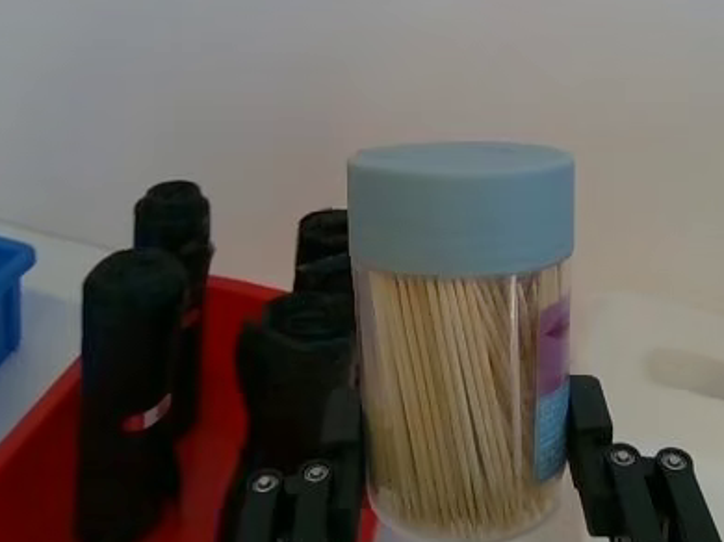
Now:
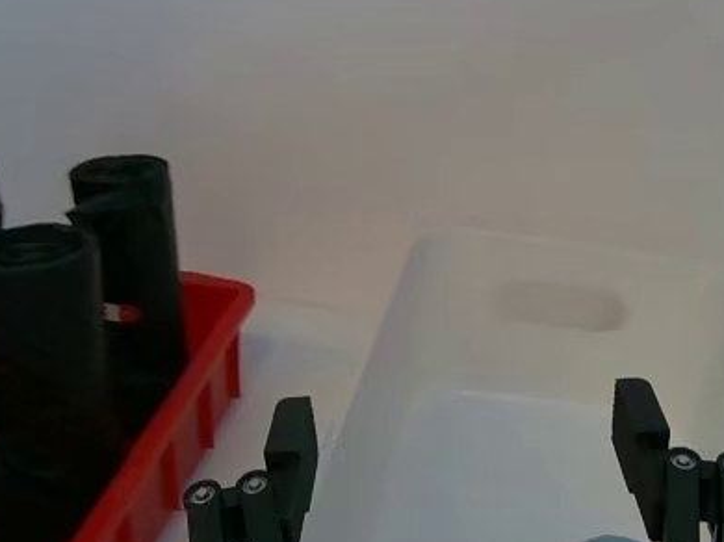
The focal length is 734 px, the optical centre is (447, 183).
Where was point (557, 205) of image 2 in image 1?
[688, 270]
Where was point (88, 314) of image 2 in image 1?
[349, 381]
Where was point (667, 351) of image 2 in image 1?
out of view
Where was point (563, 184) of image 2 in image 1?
[697, 253]
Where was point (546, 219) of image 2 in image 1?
[674, 282]
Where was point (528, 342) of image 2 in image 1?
[659, 401]
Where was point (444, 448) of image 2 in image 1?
hidden
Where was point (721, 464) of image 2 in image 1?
on the gripper
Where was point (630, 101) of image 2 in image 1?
out of view
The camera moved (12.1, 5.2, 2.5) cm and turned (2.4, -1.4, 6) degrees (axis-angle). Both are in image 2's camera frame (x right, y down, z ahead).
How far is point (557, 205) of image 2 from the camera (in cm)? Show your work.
In image 1: (688, 270)
Lens distortion: small
Without the rotation = (688, 270) rotated by (-2.4, 1.4, -6) degrees = (719, 275)
Disparity in x = 719 - 557 = 162 px
Pixels from centre = 719 - 447 = 272 px
Depth = (focal length · move right - pixels from centre · move ahead) / disparity = (734 · 12.1 - 272 · 2.5) / 162 = (8881.4 - 680) / 162 = 8201.4 / 162 = 50.6 cm
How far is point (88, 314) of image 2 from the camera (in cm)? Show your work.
In image 1: (349, 381)
Lens distortion: small
Without the rotation = (349, 381) rotated by (-2.4, 1.4, -6) degrees = (389, 422)
Disparity in x = 389 - 88 = 301 px
Pixels from centre = 389 - 447 = -58 px
Depth = (focal length · move right - pixels from centre · move ahead) / disparity = (734 · 12.1 - (-58) · 2.5) / 301 = (8881.4 - (-145)) / 301 = 9026.4 / 301 = 30.0 cm
